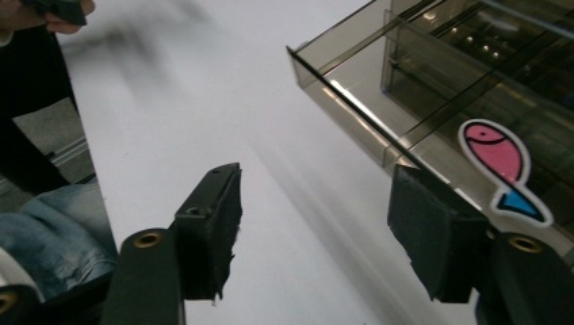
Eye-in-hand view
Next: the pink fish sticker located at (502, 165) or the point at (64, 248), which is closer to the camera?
pink fish sticker located at (502, 165)
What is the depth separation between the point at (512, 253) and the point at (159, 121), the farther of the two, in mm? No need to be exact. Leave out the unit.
233
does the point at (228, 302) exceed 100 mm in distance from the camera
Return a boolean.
True
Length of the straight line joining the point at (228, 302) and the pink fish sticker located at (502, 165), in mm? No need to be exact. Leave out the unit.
173
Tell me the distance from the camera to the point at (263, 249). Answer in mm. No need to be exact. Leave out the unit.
206
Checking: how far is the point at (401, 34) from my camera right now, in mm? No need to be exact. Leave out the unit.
197
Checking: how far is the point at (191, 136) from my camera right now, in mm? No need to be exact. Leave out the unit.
275
